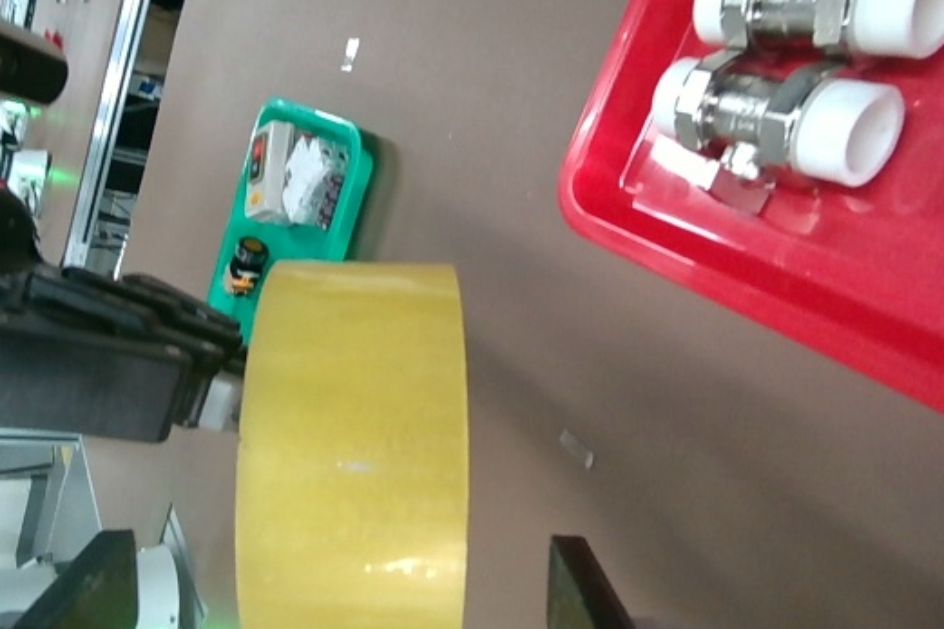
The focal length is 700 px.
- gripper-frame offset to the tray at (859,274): Right by 21.7 cm / up by 5.2 cm / forward by 14.8 cm
